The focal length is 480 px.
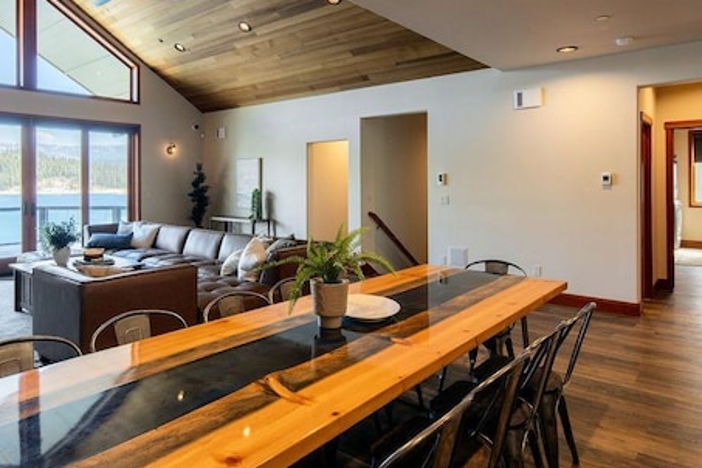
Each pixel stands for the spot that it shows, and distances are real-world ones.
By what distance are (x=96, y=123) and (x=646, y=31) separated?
296 inches

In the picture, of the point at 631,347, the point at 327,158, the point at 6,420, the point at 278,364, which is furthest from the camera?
the point at 327,158

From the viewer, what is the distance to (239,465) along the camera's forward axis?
100 centimetres

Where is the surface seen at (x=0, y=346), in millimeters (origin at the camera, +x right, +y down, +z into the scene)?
(-1240, 397, 1634)

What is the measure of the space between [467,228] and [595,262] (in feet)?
4.60

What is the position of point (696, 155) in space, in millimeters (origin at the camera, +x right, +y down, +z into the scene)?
(6793, -1590, 10220)

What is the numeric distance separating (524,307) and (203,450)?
1691 millimetres

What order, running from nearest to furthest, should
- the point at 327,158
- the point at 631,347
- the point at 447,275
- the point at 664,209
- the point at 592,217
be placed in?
the point at 447,275
the point at 631,347
the point at 592,217
the point at 664,209
the point at 327,158

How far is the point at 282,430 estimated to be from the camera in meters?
1.15

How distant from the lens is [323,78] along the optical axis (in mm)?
6827

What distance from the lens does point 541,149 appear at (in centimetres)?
546

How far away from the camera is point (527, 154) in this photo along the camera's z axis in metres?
5.55

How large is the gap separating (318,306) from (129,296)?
1.98 m

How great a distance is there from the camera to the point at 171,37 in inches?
277

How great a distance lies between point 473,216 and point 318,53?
114 inches

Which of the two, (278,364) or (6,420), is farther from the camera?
(278,364)

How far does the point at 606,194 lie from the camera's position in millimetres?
5133

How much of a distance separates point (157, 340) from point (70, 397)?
50cm

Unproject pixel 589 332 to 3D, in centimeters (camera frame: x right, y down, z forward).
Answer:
(205, 84, 450)

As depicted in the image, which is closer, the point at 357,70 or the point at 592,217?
the point at 592,217

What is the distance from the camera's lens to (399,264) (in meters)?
7.70

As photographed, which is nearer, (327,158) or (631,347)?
(631,347)

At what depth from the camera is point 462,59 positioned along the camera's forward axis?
5626 mm
